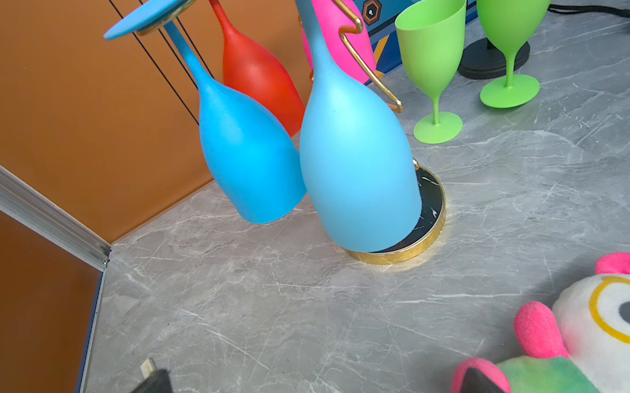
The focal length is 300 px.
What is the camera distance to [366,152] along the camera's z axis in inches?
6.87

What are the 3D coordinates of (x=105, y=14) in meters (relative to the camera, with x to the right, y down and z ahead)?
(-0.324, -0.262, 0.480)

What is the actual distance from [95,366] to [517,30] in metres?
0.727

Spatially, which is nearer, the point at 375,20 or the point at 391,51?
the point at 375,20

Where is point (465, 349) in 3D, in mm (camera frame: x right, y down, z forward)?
(145, 139, 276)

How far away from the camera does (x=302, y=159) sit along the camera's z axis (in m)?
0.198

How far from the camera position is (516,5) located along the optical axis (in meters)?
0.348

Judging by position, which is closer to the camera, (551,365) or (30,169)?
(551,365)

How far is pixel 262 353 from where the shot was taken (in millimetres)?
349

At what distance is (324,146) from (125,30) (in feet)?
0.420

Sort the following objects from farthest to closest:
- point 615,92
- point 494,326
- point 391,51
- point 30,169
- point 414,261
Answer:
point 391,51
point 30,169
point 615,92
point 414,261
point 494,326

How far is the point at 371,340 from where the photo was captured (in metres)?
0.313

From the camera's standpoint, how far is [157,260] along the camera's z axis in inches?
21.32

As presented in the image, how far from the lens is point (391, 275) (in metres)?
0.353

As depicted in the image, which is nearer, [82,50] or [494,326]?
[494,326]

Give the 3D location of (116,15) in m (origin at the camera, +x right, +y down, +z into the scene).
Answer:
(-0.310, -0.264, 0.484)

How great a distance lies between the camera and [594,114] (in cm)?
39.3

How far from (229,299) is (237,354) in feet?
0.260

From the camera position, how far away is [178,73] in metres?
0.558

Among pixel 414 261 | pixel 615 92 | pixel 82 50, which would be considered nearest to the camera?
pixel 414 261

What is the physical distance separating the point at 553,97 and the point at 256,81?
42.6cm

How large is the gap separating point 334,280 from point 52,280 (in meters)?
0.527

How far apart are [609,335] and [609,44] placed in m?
0.483
